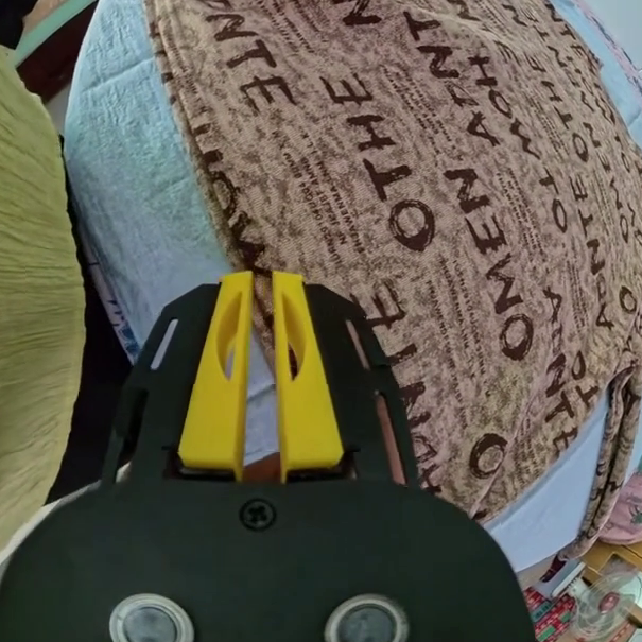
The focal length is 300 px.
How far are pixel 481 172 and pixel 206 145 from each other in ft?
0.695

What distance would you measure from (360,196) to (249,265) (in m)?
0.086

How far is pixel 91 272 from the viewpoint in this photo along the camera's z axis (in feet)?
0.498

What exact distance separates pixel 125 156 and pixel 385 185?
0.593 ft

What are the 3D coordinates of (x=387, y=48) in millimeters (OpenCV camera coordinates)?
(69, -223, 179)

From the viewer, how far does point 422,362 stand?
20.4 cm

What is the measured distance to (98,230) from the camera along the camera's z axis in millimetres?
149

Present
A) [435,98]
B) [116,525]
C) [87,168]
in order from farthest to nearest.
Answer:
[435,98] → [87,168] → [116,525]

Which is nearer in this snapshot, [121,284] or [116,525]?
[116,525]

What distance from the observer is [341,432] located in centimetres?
6.9

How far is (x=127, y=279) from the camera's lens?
0.158 meters

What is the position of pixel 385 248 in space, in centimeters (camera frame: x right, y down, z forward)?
(4.4, -4.6, 18.9)

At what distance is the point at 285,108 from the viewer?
0.544ft

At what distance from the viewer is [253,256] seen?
0.170 metres

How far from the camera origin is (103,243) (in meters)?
0.151

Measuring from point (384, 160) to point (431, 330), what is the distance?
12.2 cm

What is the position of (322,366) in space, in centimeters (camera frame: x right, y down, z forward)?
(0.0, 1.3, 8.2)

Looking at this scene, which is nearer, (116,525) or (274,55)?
(116,525)

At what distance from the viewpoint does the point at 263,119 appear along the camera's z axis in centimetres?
16.3

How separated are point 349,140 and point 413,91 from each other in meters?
0.082

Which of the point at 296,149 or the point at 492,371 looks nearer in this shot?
the point at 296,149

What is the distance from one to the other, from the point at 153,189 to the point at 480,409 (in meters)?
0.291

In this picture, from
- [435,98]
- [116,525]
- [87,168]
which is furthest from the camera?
[435,98]
